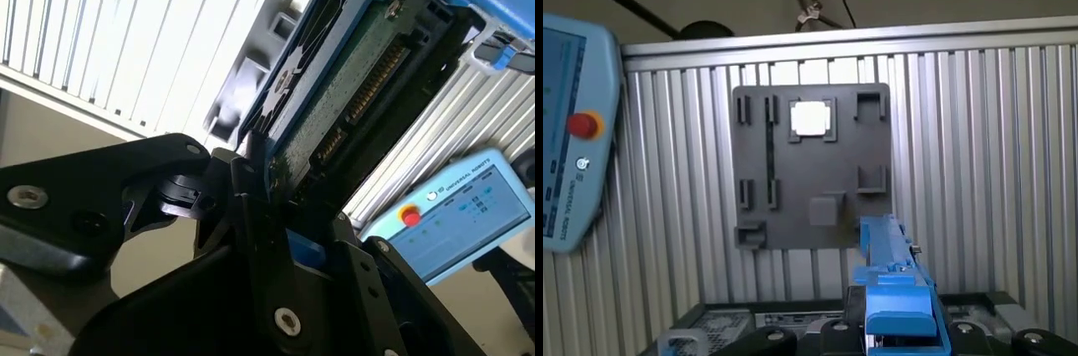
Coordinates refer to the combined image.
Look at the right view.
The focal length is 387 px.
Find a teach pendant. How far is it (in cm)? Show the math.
Pixel: (568, 137)
Opposite edges: (582, 21), (582, 237)
Size in pixels = 237 - 21 = 216 px
True size ~ 27.2 cm
Distance = focal length * true size / size in pixels = 387 * 27.2 / 216 = 48.7 cm
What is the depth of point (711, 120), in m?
0.52
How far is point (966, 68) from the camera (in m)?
0.51
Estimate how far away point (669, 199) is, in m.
0.52
